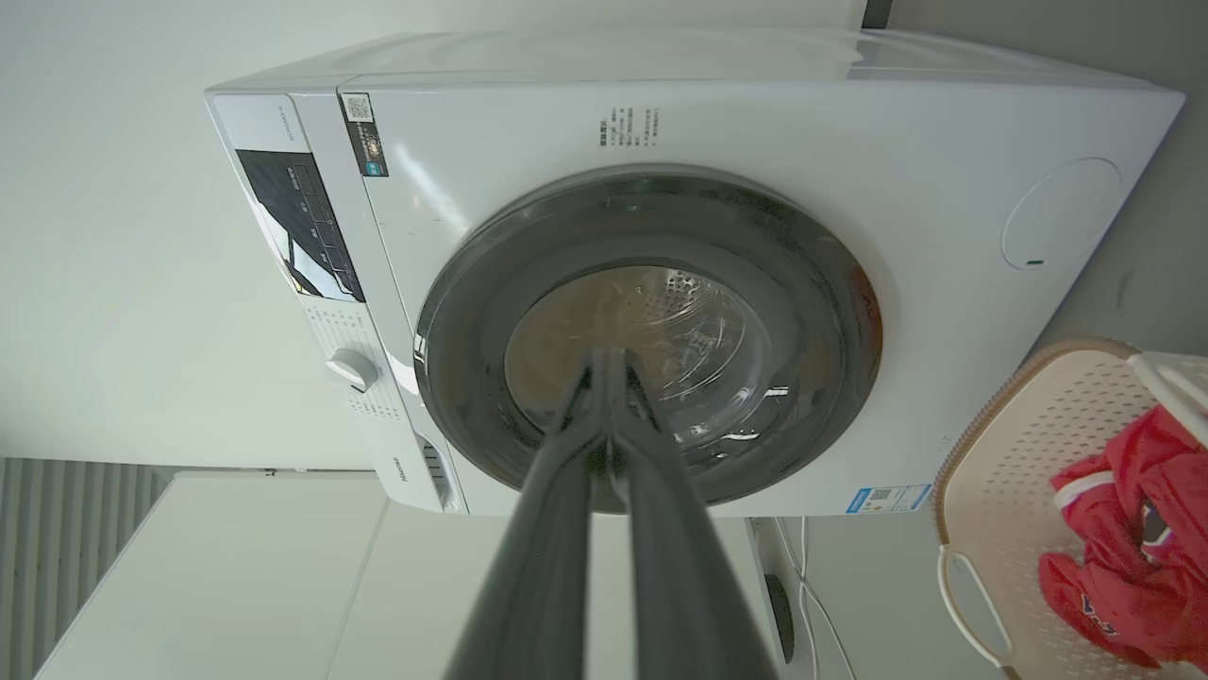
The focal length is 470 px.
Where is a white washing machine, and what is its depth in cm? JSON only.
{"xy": [798, 209], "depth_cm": 36.9}
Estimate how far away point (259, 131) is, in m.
0.375
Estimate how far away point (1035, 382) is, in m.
0.392
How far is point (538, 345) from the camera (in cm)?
52.0
